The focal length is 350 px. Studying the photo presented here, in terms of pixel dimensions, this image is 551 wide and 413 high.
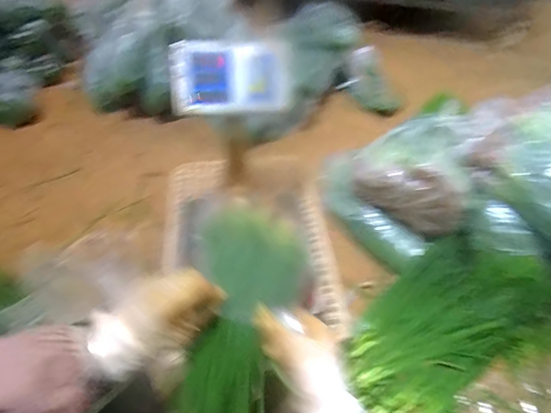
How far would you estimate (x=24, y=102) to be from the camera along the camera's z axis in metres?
1.430

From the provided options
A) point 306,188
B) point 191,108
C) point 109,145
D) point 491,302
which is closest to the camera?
point 191,108

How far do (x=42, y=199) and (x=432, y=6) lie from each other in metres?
2.064

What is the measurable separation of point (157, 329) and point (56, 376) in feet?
0.274

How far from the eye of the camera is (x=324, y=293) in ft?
2.487

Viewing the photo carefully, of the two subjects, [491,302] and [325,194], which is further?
[325,194]

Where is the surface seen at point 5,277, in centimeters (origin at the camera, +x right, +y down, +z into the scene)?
(-74.2, 19.4, 94.8)

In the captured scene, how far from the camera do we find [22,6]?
143.0 centimetres

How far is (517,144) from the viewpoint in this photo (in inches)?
30.88

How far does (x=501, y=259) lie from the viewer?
820 mm

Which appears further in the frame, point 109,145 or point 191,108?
point 109,145

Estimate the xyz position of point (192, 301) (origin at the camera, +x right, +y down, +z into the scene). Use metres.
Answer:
(-0.080, 0.091, 0.330)

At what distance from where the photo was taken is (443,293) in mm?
870

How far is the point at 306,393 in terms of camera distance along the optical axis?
1.045 feet

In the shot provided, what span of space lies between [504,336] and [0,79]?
73.73 inches

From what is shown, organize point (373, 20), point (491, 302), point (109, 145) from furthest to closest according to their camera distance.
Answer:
point (373, 20) → point (109, 145) → point (491, 302)

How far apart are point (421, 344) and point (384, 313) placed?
0.118m

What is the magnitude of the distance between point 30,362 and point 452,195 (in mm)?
880

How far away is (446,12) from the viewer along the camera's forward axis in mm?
1860

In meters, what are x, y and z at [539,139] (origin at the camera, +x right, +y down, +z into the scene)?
(0.597, -0.152, 0.781)

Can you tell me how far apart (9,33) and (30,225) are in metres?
0.893

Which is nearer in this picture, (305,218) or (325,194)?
(305,218)

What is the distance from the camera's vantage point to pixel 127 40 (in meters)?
1.271
